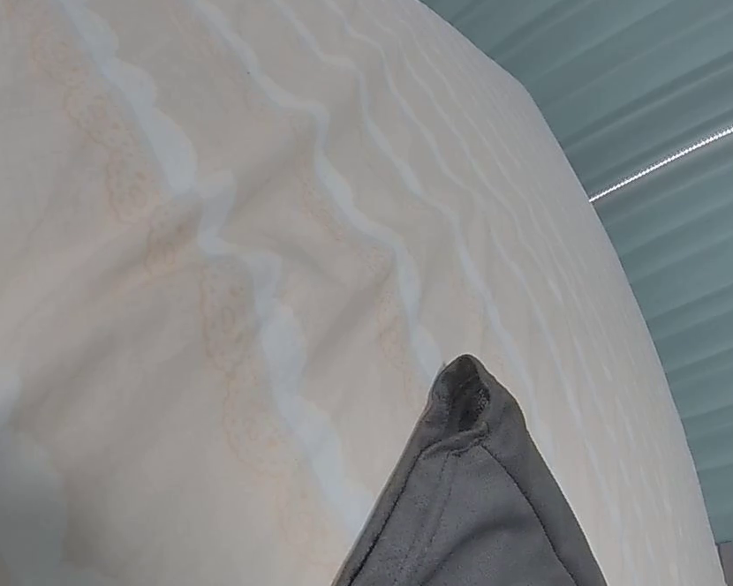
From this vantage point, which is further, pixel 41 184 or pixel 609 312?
pixel 609 312

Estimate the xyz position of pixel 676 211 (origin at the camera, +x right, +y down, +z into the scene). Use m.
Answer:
(0.948, -0.307, 1.328)

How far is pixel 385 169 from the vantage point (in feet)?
0.82

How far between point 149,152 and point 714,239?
1.62 metres

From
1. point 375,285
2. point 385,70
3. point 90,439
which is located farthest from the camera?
point 385,70

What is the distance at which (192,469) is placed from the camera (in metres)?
0.09

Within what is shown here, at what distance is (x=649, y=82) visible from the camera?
1.31m

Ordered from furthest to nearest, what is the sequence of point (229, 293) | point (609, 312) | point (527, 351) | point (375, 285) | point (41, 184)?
point (609, 312)
point (527, 351)
point (375, 285)
point (229, 293)
point (41, 184)

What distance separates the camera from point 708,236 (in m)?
1.29

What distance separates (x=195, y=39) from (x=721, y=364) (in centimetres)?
169.6

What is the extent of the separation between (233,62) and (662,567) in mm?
576

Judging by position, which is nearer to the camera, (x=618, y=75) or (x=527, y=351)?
(x=527, y=351)

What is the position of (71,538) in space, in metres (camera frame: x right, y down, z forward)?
(-0.056, 0.043, 0.067)

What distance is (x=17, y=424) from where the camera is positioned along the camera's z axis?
71mm

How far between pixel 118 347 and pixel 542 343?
284mm

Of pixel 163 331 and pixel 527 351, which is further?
pixel 527 351

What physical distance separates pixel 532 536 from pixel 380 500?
97 mm

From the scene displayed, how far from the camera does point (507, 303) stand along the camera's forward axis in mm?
293

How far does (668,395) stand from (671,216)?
705 mm

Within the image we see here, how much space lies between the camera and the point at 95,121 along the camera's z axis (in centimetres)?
12.4

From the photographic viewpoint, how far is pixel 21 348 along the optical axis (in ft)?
0.26

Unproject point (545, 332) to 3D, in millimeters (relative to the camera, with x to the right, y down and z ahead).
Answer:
(131, 24, 331)

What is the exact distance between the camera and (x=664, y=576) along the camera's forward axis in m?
0.39
